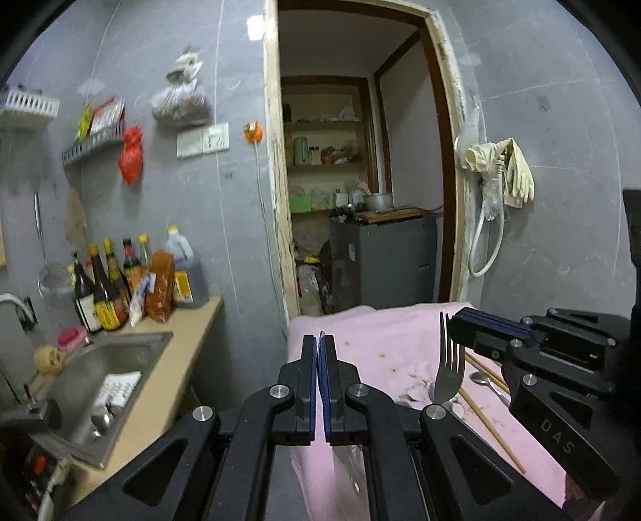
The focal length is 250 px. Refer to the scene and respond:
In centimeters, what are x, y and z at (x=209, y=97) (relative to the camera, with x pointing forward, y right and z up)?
(56.1, -33.6, 57.2)

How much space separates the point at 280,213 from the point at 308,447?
0.642 m

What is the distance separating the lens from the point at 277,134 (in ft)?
2.167

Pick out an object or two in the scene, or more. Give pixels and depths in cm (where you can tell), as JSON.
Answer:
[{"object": "open doorway", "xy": [361, 180], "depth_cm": 200.0}, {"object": "beige counter", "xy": [176, 381], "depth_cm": 38.5}, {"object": "pink cloth", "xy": [385, 341], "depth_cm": 48.1}, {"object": "steel sink", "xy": [104, 381]}]

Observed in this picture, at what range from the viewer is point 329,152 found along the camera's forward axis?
1.902 meters

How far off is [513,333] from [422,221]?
1.266 metres

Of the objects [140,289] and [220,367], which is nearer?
[140,289]

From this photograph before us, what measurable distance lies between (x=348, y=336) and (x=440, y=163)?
1.154m

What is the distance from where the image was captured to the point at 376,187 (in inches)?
75.28

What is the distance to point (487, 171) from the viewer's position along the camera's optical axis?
25.84 inches

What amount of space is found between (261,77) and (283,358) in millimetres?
996

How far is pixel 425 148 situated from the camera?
3.991ft

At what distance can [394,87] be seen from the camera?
51.77 inches

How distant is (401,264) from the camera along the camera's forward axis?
1258 mm

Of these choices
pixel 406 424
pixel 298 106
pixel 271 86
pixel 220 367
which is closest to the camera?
pixel 406 424

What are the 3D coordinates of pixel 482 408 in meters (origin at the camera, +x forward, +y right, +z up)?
(0.282, 0.259, -0.201)

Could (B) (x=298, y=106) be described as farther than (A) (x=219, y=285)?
Yes

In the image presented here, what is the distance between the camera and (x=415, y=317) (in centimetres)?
54.4
